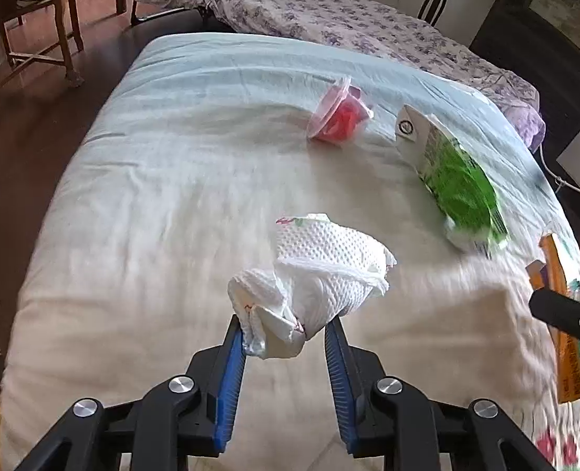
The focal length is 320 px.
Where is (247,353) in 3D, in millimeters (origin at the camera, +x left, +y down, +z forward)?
(15, 41, 108)

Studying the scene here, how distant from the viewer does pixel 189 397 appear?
71mm

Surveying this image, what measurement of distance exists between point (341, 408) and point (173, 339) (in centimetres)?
9.3

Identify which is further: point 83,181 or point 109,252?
point 83,181

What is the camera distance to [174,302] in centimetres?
15.2

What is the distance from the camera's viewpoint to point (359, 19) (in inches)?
40.02

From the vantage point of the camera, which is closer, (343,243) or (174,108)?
(343,243)

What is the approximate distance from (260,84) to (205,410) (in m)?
0.257

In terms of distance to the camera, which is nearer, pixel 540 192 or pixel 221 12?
pixel 540 192

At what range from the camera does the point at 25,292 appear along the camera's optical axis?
139 millimetres

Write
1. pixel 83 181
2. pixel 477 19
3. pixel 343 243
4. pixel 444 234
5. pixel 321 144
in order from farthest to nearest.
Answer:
pixel 477 19 > pixel 321 144 > pixel 444 234 > pixel 83 181 > pixel 343 243

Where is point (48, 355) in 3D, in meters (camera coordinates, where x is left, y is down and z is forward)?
(0.122, 0.060, 0.121)

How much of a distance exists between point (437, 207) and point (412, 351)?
0.115 m

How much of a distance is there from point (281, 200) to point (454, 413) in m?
0.155

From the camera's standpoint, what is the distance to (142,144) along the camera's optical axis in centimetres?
20.2

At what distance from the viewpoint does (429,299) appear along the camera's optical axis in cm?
18.1

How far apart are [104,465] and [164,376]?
8.1 centimetres

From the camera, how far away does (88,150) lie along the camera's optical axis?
196 mm

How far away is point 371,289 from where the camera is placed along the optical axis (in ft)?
0.394

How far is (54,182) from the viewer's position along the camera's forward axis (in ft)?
2.456

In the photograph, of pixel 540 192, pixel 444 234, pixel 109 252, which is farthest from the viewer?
pixel 540 192

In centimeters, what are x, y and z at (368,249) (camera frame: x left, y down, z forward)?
(-3.0, 0.5, 12.2)

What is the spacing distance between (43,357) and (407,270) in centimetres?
21.2
